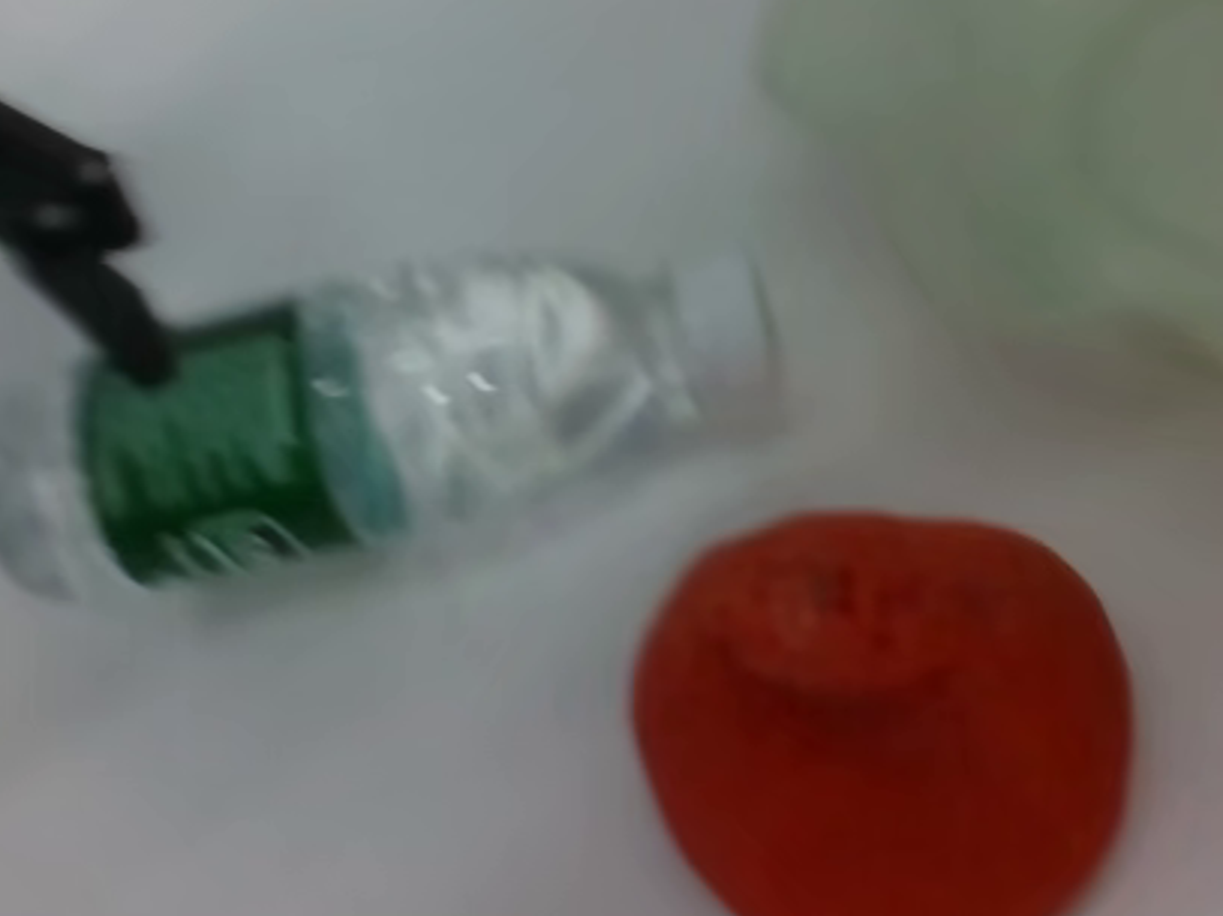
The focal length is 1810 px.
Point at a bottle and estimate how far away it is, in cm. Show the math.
Pixel: (413, 400)
Endpoints: (346, 283), (394, 539)
Apparent span = √((394 - 346)² + (539 - 283)²) = 260 px
Physical span ≈ 5.9 cm
Distance from the camera = focal length · physical span / apparent span = 1810 · 5.9 / 260 = 41.1 cm
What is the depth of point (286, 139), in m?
0.521
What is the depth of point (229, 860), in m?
0.390
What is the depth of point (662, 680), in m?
0.361
